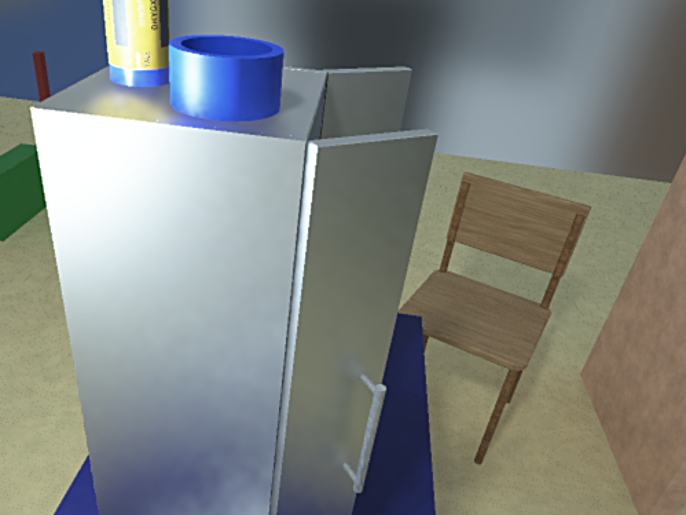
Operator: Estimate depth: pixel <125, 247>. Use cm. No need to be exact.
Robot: Its depth is about 49 centimeters.
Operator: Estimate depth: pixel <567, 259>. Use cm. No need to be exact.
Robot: Its depth is about 200 centimeters.
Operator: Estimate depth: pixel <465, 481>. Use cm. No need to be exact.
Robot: Its depth is about 194 centimeters.
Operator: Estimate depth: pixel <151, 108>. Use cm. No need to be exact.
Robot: Its depth is about 47 centimeters.
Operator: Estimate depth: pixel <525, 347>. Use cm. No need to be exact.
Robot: Its depth is about 187 centimeters.
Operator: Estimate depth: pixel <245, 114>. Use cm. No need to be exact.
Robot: Its depth is about 47 centimeters.
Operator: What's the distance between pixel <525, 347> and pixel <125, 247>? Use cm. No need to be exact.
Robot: Best guess: 161 centimeters.
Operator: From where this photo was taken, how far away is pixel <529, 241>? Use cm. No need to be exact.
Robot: About 204 centimeters from the camera.
